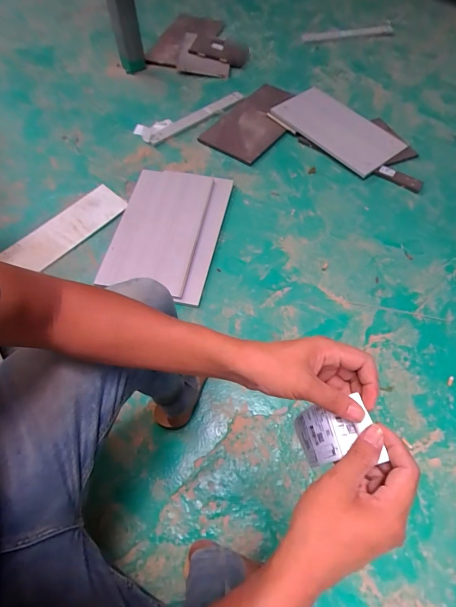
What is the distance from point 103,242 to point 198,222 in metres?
0.366

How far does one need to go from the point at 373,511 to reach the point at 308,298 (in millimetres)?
875

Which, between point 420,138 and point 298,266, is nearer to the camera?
point 298,266

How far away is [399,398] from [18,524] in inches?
36.74

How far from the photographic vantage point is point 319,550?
29.8 cm

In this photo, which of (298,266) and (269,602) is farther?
(298,266)

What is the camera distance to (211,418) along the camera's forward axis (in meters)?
0.955

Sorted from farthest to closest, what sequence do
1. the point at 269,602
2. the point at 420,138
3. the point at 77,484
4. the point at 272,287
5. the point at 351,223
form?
the point at 420,138
the point at 351,223
the point at 272,287
the point at 77,484
the point at 269,602

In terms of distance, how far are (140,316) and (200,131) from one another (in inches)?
58.22

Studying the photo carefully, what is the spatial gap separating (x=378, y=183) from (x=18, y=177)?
60.96 inches

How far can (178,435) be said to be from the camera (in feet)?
3.063

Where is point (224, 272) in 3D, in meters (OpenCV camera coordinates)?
(-0.011, -0.108, 1.199)

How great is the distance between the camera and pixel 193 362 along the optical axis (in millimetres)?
403

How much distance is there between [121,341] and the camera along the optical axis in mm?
409

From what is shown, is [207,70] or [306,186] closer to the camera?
[306,186]

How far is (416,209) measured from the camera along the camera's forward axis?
130.0 cm

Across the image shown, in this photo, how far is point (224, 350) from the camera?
38.5 centimetres

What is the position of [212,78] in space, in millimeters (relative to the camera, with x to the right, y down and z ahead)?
(-94, -1323, 2002)

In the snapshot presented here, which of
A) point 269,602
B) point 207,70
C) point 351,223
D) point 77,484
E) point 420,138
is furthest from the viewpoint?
point 207,70

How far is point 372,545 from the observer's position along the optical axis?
11.67 inches

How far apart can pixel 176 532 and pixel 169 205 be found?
43.37 inches

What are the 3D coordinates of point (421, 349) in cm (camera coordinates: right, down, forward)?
(59.5, 14.3, 104.9)

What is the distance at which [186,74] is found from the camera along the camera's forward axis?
2.027 meters
